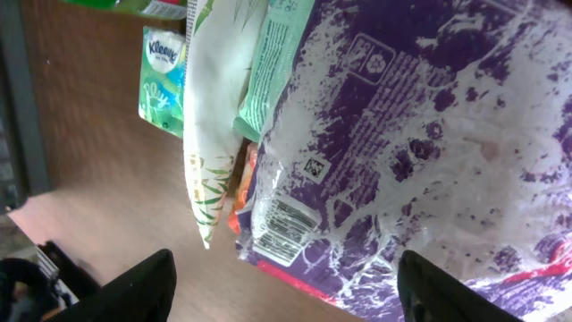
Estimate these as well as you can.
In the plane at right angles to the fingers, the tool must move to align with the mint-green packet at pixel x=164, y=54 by 0.09 m left and 0.05 m up.
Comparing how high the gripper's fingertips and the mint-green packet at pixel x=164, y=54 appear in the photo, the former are lower.
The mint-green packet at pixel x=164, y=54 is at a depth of 0.21 m.
